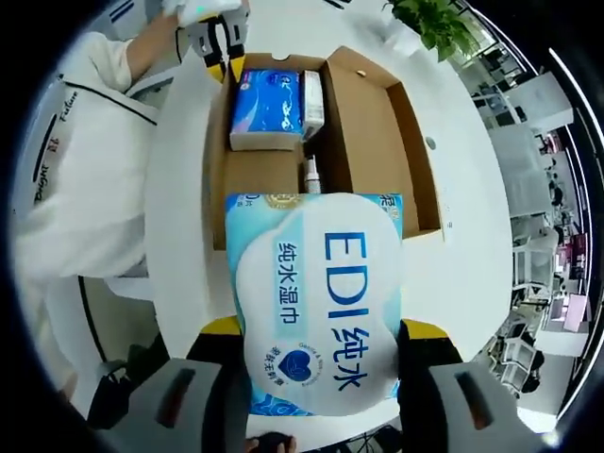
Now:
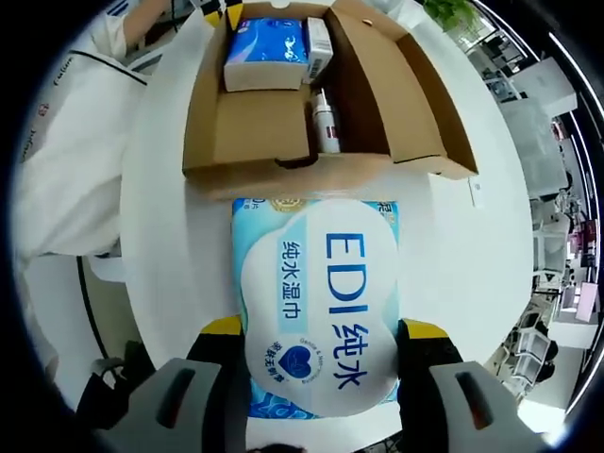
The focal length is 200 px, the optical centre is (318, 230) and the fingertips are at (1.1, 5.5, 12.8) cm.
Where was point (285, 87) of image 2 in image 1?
[282, 148]
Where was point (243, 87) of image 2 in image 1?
[246, 147]
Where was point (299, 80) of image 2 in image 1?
[294, 144]
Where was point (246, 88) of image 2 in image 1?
[249, 148]
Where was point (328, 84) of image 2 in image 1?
[318, 150]
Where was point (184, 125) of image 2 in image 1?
[199, 185]
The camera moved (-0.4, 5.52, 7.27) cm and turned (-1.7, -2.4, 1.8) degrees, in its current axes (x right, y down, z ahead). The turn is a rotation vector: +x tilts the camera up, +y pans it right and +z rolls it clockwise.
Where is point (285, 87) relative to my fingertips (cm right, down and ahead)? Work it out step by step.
Match in image 1: (282, 148)
Lens distortion: too large to triangulate
Depth by eye: about 20.8 cm
Right of the camera: about -4.3 cm
Down from the camera: about -18.6 cm
Offset = (right, down, depth) - fingertips = (-4.3, -18.6, 20.8) - (1.1, 5.5, 12.8) = (-5.4, -24.1, 8.0) cm
Between the fingers? no
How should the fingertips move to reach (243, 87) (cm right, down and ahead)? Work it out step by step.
Match in image 1: (246, 147)
Lens distortion: too large to triangulate
Depth by eye: about 19.1 cm
Right of the camera: about -9.6 cm
Down from the camera: about -18.2 cm
Offset = (right, down, depth) - fingertips = (-9.6, -18.2, 19.1) - (1.1, 5.5, 12.8) = (-10.7, -23.7, 6.3) cm
Between the fingers? no
